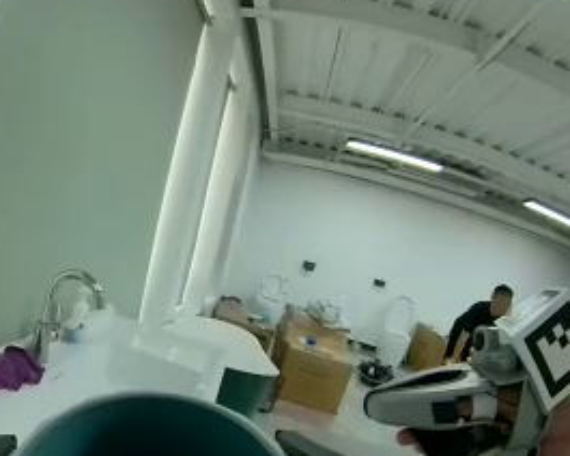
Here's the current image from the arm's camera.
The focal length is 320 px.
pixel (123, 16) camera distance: 1.046 m
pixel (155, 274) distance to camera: 1.916 m
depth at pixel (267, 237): 5.036 m
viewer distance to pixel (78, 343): 0.747 m
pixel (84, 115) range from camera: 0.931 m
